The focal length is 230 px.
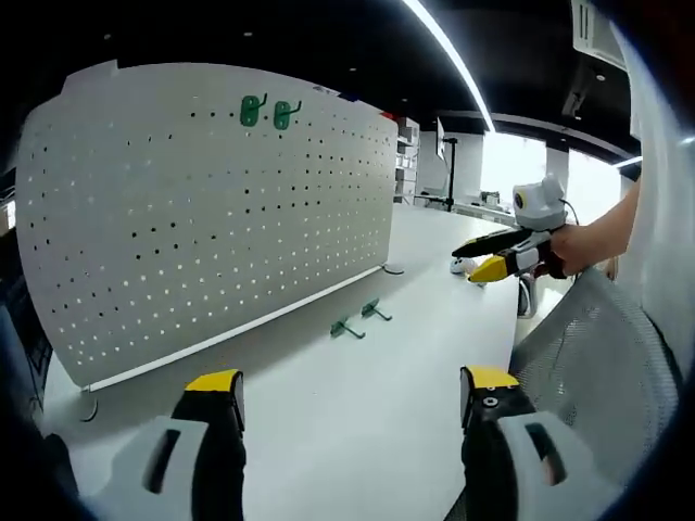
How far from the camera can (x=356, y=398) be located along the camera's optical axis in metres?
0.228

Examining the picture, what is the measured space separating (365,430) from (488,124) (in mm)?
5449

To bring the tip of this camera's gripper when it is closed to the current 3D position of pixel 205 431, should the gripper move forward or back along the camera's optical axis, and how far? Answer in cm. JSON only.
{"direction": "back", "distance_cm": 7.4}

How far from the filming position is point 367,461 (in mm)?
153

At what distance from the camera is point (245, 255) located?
295mm

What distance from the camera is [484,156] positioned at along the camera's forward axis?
14.080 ft

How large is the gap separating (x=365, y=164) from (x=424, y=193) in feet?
6.842

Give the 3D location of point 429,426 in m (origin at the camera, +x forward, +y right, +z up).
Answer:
(0.189, 0.084, -0.170)

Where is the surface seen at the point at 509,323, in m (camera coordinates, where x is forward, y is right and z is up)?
(0.358, 0.310, -0.114)

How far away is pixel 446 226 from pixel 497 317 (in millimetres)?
934

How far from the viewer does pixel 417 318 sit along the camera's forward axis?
383 mm

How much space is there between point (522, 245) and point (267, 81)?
1.319 feet

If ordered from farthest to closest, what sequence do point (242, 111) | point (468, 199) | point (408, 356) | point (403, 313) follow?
point (468, 199) → point (403, 313) → point (408, 356) → point (242, 111)

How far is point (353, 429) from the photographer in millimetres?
190

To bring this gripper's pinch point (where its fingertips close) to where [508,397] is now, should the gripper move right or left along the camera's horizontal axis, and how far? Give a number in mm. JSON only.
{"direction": "right", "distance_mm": 66}

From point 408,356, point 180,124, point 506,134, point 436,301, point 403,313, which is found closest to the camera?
point 180,124

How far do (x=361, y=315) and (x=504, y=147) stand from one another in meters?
5.794

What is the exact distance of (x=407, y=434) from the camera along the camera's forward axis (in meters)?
0.181

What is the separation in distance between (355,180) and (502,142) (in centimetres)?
568.4

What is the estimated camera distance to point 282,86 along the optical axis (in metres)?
0.243

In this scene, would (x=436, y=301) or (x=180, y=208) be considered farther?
(x=436, y=301)

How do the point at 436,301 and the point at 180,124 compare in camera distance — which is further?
the point at 436,301

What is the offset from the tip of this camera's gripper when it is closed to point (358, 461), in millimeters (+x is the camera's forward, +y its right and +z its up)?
(29, 10, -130)

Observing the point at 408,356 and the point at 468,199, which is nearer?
the point at 408,356

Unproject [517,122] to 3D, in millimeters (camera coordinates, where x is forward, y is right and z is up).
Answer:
(3123, 3493, 2995)

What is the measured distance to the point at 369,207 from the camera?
1.586 ft

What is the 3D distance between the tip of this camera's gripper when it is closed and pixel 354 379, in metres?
0.159
